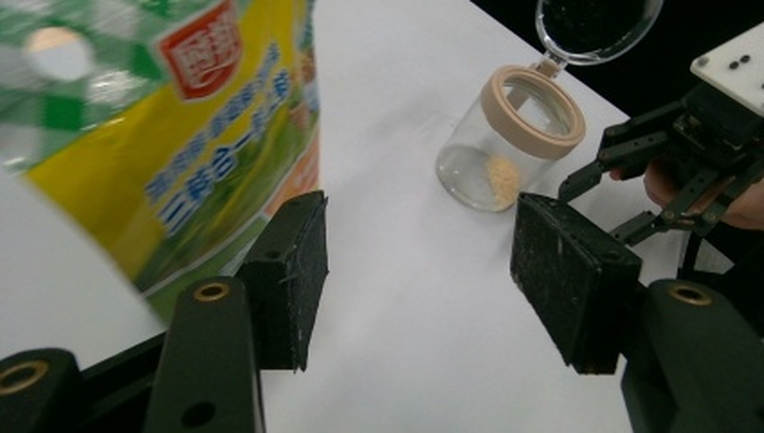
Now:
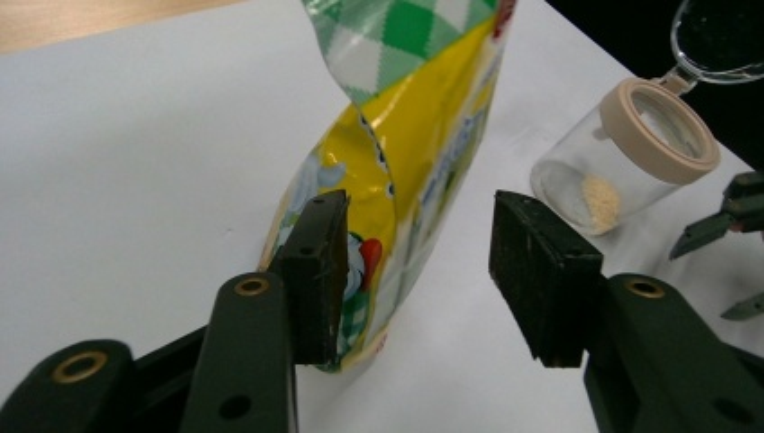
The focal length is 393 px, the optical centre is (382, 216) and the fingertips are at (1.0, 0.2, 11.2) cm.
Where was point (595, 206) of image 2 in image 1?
[498, 184]
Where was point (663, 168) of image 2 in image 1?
[539, 148]
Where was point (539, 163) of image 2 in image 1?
[444, 149]
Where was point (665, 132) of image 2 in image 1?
[546, 111]
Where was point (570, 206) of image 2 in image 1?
[473, 187]
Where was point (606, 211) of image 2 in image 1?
[507, 188]
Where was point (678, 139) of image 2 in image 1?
[556, 117]
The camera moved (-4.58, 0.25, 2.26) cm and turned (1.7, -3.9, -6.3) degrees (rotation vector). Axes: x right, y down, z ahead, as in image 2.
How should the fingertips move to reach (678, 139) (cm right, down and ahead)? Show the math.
In image 1: (556, 117)
Lens distortion: small
Without the rotation = (556, 117) rotated by (-1.7, 3.9, 6.3) degrees = (597, 148)
Shift in x = 597 - 678 = -81 px
Pixels from centre = 597 - 382 = 215 px
Depth = (focal length · move right - pixels from centre · move ahead) / shift = (393 · (-4.58) - 215 · 2.26) / (-81) = (-1799.94 - 485.9) / (-81) = -2285.84 / (-81) = 28.2 cm
Right of the camera ≈ 21.5 cm
Down from the camera ≈ -5.6 cm
From the fingertips = (right, down, depth) - fingertips = (21.5, -5.6, 28.2) - (1.0, 0.2, 11.2) = (20.5, -5.8, 17.0) cm
If I closed now, would that point be between the fingertips? no
